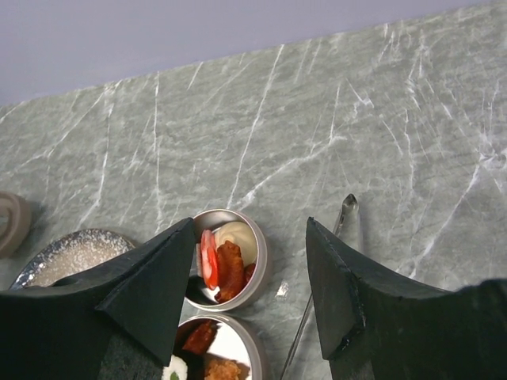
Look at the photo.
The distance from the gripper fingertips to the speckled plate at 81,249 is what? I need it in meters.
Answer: 0.412
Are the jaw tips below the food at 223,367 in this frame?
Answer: no
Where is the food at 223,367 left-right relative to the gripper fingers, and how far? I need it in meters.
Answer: 0.032 to the left
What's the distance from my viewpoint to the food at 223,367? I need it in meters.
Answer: 0.316
